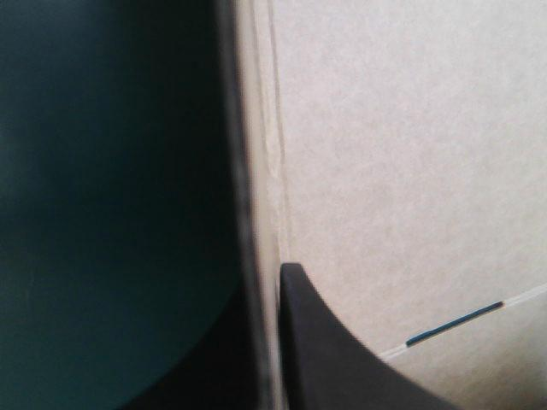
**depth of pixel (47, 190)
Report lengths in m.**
0.119 metres.

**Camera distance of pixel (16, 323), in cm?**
12.8 centimetres.

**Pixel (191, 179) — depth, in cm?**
13.3 centimetres.

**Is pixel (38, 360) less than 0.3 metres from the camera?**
Yes.

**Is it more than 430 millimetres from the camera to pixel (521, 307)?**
No.

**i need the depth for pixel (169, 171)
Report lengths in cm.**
12.9 centimetres.

